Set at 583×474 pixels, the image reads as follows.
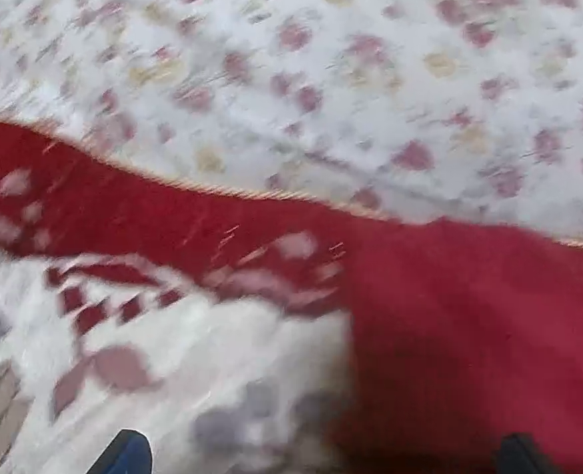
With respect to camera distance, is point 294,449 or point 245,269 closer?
point 294,449

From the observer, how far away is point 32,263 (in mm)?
275

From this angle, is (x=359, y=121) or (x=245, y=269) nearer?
(x=245, y=269)

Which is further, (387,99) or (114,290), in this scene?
(387,99)

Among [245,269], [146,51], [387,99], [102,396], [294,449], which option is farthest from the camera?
[146,51]

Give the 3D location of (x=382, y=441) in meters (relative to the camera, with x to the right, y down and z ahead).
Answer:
(0.036, 0.081, 0.146)

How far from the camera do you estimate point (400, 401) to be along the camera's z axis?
0.152 meters

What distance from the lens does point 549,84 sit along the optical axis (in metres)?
0.275

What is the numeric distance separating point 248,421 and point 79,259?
0.671 feet

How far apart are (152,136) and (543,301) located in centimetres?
34.3

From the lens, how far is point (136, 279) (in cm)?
28.7

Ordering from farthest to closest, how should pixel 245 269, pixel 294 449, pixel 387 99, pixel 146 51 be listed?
pixel 146 51
pixel 387 99
pixel 245 269
pixel 294 449

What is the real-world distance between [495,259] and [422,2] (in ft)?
0.735

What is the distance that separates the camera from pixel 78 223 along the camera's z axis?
309 mm

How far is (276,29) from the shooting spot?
325mm

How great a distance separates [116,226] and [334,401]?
232 millimetres

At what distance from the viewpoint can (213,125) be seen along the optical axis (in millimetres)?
346

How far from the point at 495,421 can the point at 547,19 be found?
0.325m

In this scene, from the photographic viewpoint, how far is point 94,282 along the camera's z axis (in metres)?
0.286

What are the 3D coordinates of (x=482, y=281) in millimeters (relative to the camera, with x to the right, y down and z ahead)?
(112, 23, 220)

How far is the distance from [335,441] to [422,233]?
162 millimetres

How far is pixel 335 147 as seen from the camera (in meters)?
0.330

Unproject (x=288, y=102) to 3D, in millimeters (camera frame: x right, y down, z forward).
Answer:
(-4, -112, 328)
